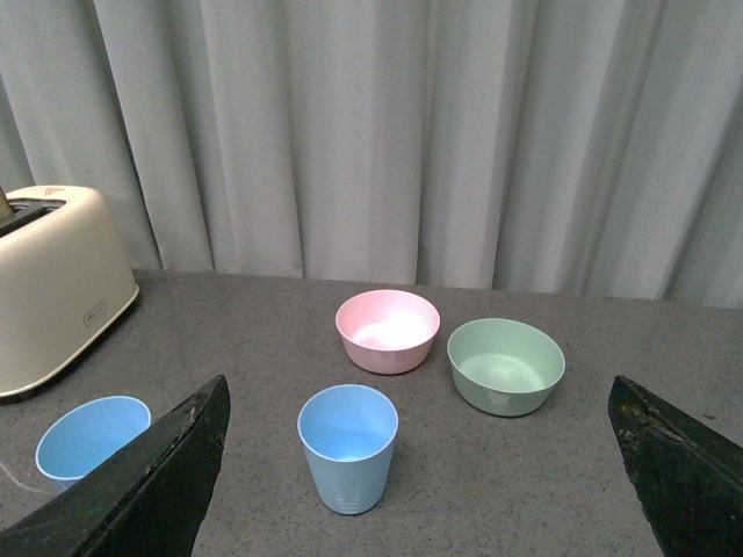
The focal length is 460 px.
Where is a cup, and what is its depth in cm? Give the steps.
Pixel: (346, 424)
Edge pixels: (335, 386), (374, 505)
Size in the image = √((374 − 335)² + (505 − 386)²) = 125 px
Physical size ≈ 9.9 cm
Depth = focal length × physical size ÷ size in the image = 460 × 9.9 ÷ 125 = 36.4 cm
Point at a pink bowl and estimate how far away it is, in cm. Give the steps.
Pixel: (388, 327)
Edge pixels: (339, 332), (435, 332)
Size in the image = 435 − 339 = 96 px
Physical size ≈ 11.3 cm
Depth = focal length × physical size ÷ size in the image = 460 × 11.3 ÷ 96 = 54.1 cm
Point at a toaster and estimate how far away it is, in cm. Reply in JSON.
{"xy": [67, 283], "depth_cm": 50.8}
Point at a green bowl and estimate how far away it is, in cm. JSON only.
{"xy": [506, 364], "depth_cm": 52.5}
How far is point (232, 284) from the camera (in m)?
0.687
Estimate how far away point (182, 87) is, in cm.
59.0
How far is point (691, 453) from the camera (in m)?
0.076
